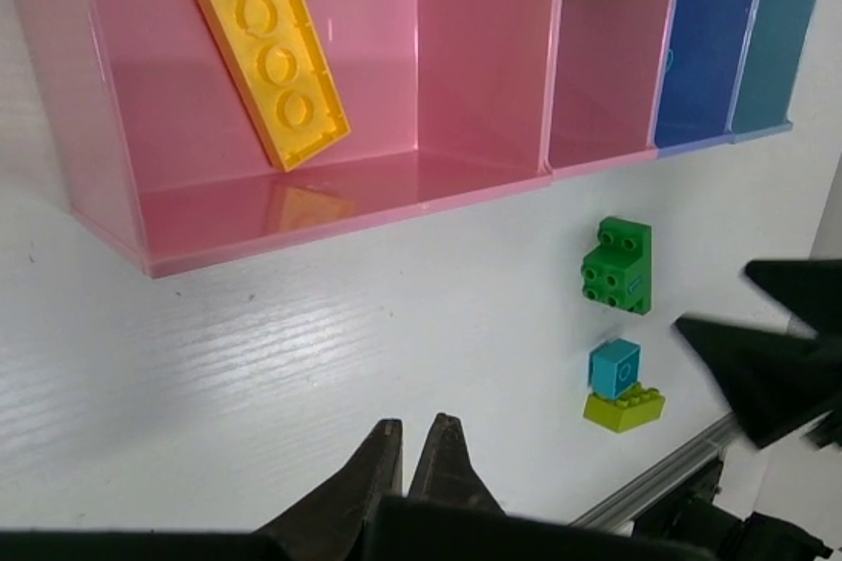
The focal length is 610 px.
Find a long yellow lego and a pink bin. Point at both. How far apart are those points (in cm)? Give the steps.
Long yellow lego: pixel (266, 39), depth ≈ 20.4 cm
Pink bin: pixel (444, 77), depth ≈ 24.6 cm
Offset across the image ≈ 6.3 cm
Depth offset = 24.6 - 20.4 = 4.2 cm
Distance = √(offset across the image² + depth offset²) = √(6.3² + 4.2²) = 7.6 cm
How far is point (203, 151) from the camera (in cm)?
21.0
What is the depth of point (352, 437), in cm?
31.1
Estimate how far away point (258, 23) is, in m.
0.200
